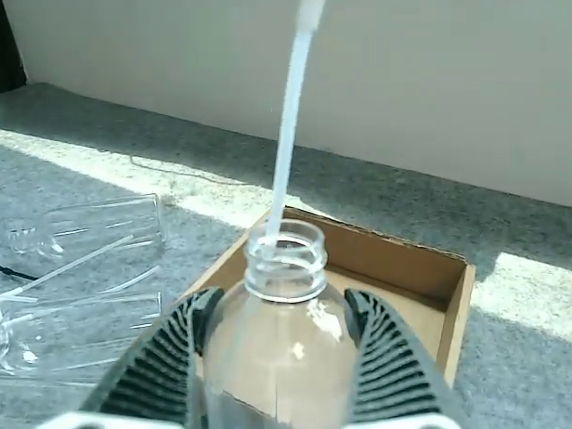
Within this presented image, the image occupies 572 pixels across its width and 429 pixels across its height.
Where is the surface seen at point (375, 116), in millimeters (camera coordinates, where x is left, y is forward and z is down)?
(-99, 458, -108)

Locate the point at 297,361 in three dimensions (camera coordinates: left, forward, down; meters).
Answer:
(-0.003, 0.096, 0.034)

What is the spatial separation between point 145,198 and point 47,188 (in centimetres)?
10.0

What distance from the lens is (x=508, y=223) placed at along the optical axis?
15.33 inches

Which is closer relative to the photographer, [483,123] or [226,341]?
[226,341]

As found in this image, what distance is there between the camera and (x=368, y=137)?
0.47 metres

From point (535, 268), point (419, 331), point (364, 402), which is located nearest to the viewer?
point (364, 402)

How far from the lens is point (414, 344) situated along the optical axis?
3.70 inches

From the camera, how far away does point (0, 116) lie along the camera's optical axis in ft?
1.87

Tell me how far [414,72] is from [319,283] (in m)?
0.37

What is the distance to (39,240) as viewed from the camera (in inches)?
14.09

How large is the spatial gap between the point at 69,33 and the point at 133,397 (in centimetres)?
65.0

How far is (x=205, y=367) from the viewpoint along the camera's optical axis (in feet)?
0.33

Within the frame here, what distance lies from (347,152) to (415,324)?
0.26 meters

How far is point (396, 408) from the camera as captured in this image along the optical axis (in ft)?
0.26

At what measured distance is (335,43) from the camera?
1.432ft

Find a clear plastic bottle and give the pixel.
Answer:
[285,349]

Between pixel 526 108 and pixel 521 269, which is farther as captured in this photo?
pixel 526 108

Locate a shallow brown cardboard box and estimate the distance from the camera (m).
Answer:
[426,271], 0.295 m
